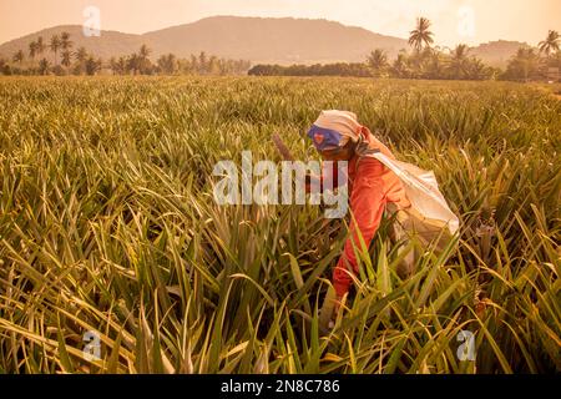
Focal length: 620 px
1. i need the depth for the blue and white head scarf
approx. 289 cm
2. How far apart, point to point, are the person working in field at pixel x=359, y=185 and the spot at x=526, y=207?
approx. 83 cm
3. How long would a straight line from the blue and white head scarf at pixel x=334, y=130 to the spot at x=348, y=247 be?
approx. 55 cm
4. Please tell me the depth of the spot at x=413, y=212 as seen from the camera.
approx. 290 cm
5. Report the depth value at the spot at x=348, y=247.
approx. 286 cm
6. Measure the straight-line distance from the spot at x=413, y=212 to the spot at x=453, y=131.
approx. 62 cm
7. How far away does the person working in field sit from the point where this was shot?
approx. 288 cm
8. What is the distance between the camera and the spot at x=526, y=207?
approx. 297 cm
